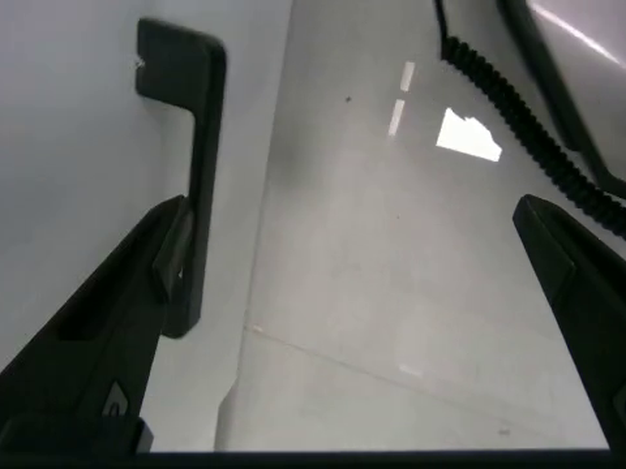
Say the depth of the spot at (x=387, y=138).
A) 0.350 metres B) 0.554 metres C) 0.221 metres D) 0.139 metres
B
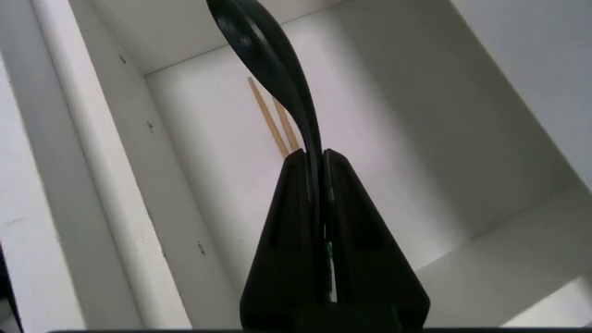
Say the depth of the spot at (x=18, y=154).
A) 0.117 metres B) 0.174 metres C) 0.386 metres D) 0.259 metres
A
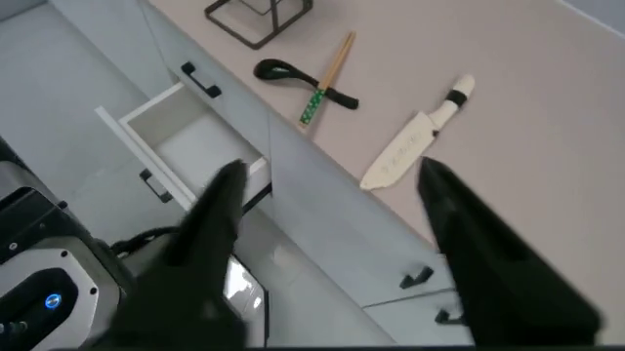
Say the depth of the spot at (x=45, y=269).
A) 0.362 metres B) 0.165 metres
A
